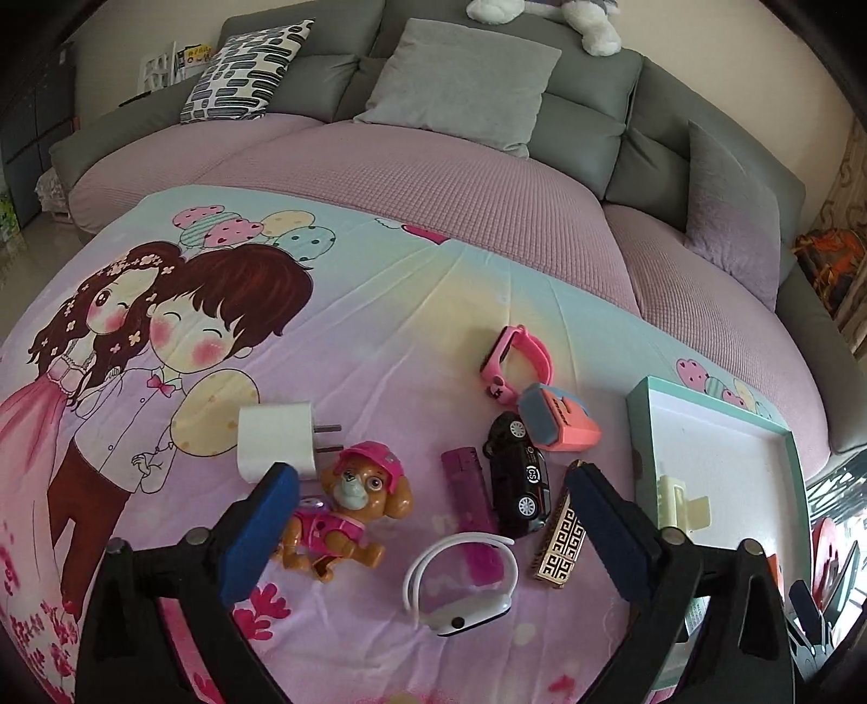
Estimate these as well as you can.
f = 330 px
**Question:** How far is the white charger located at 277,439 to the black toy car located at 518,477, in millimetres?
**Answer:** About 127 mm.

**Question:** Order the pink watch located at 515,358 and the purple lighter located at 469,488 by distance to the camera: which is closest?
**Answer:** The purple lighter.

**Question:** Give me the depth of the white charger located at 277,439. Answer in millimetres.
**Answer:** About 156 mm.

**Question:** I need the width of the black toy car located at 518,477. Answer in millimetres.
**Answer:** About 31 mm.

